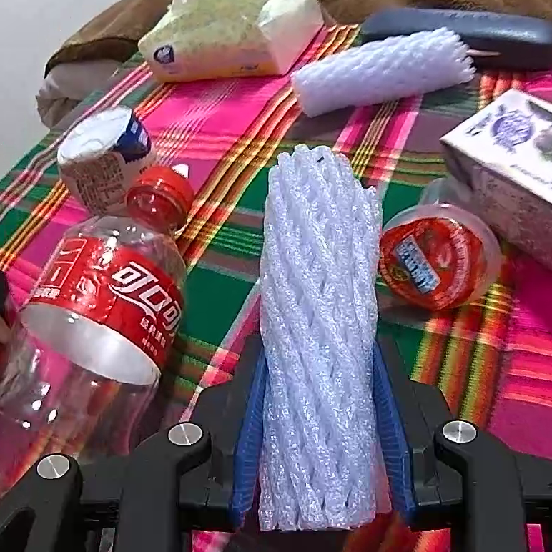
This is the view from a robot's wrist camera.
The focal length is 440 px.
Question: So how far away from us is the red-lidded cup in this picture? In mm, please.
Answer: 147

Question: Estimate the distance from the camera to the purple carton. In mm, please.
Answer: 143

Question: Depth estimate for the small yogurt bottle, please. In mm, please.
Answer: 197

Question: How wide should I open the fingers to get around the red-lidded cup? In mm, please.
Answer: 41

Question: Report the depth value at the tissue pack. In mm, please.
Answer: 304

